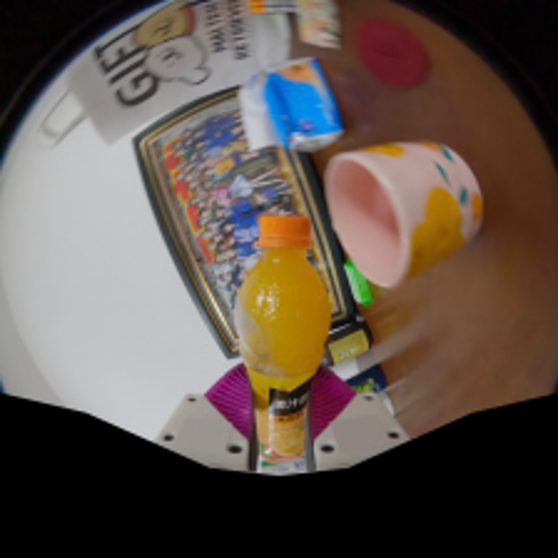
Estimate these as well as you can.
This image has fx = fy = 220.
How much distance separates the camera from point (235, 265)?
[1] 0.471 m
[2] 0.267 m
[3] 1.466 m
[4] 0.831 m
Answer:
[1]
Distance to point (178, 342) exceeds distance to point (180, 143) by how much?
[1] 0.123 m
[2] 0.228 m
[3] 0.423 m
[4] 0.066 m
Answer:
[2]
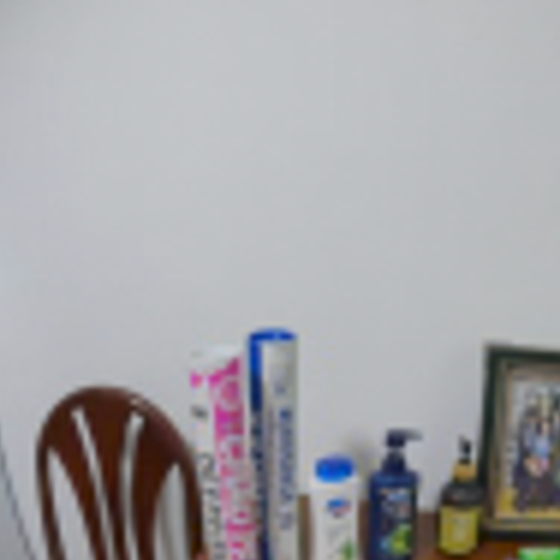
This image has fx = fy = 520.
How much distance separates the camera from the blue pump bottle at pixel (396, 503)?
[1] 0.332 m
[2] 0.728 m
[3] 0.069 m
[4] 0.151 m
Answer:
[2]
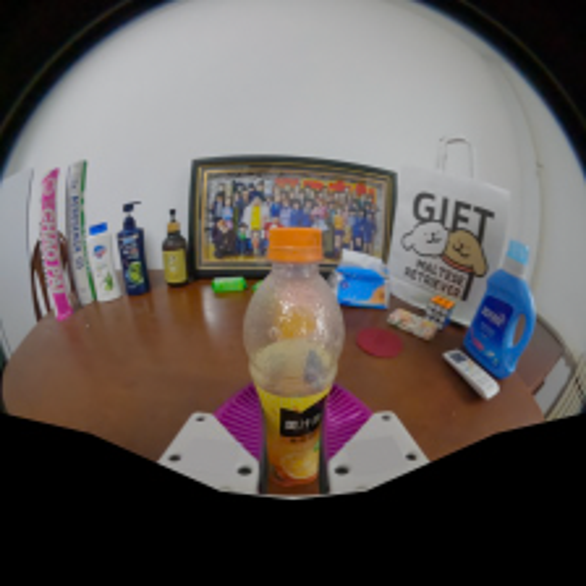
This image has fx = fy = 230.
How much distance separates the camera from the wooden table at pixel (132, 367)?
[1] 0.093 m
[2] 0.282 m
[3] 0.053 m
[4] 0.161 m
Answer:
[2]
